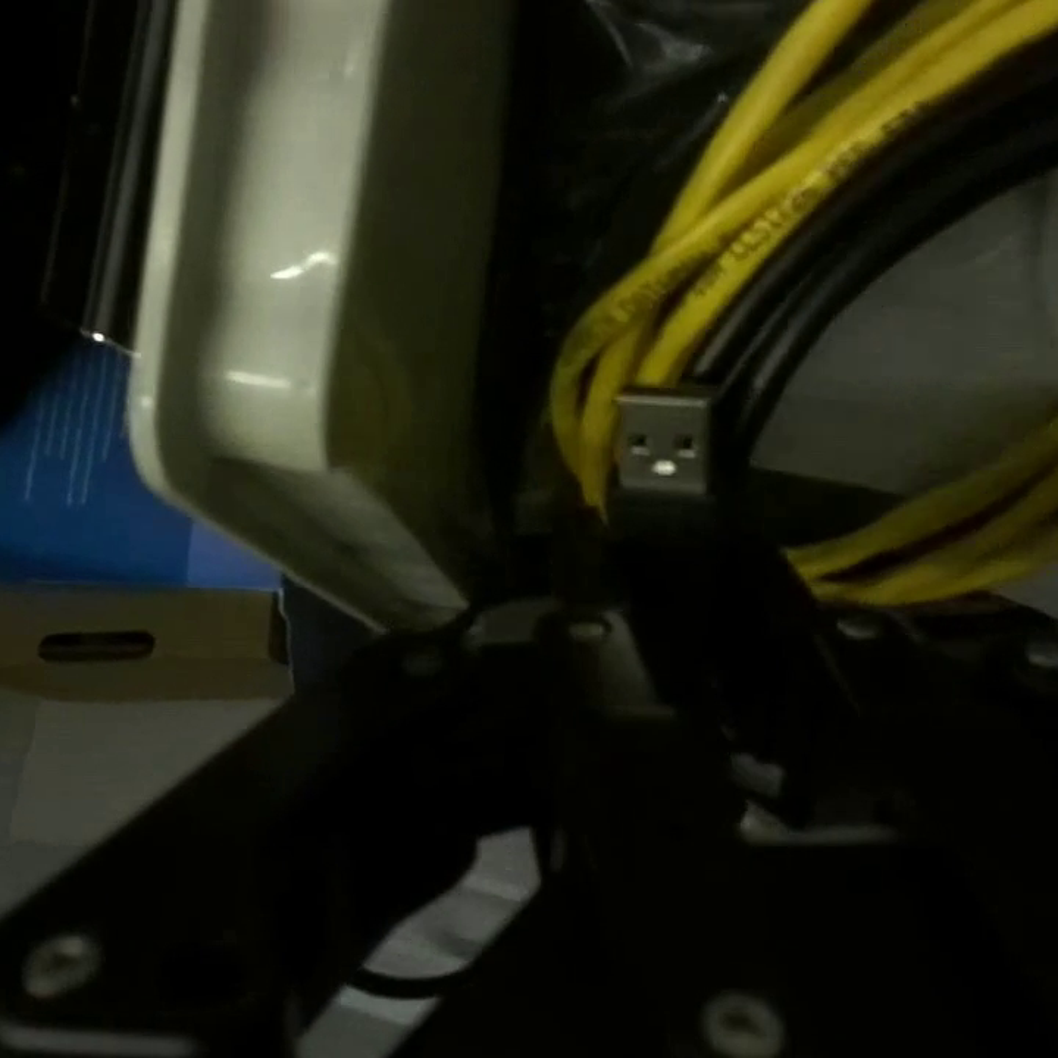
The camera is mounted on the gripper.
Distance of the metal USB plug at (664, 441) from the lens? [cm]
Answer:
It's roughly 15.4 centimetres from the lens.
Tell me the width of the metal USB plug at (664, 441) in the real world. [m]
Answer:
0.013 metres wide.
